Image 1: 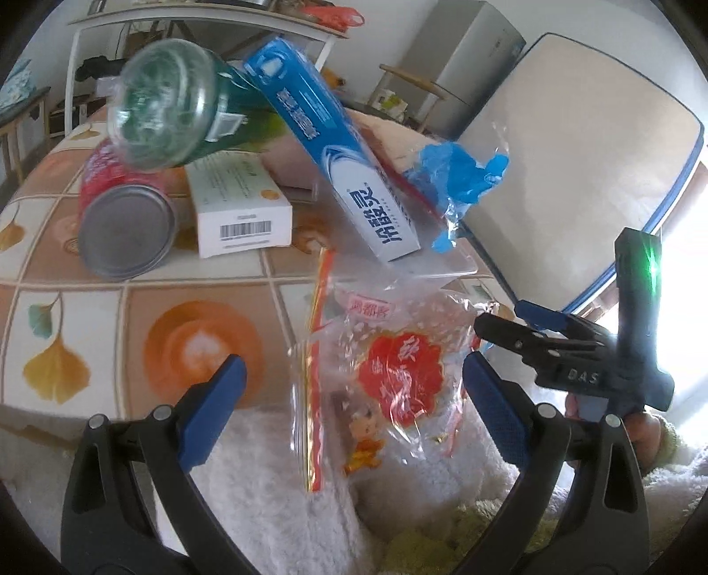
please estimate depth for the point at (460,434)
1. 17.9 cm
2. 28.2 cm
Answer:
1
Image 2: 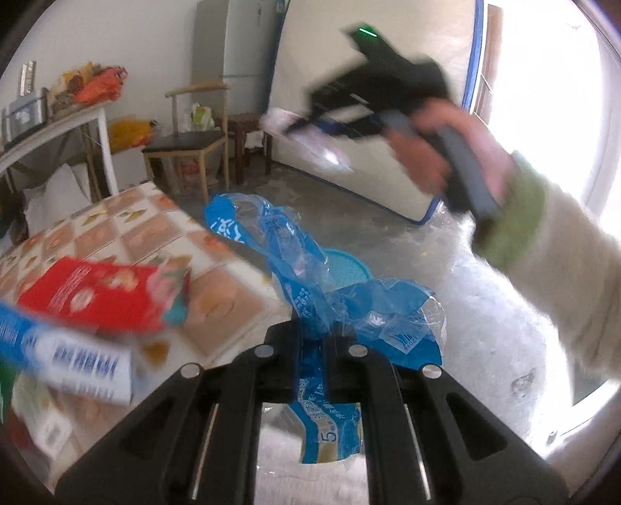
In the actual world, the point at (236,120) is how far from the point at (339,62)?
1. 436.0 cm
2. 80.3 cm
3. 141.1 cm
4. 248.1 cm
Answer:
2
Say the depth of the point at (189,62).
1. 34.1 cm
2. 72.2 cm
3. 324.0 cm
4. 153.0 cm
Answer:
4
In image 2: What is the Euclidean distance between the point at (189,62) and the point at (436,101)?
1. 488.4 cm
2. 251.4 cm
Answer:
2
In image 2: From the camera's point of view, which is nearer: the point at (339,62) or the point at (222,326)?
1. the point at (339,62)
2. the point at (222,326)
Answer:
2
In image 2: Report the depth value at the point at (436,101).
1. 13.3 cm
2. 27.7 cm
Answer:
1
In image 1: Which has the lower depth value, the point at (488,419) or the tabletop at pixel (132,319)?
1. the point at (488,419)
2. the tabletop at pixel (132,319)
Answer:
1
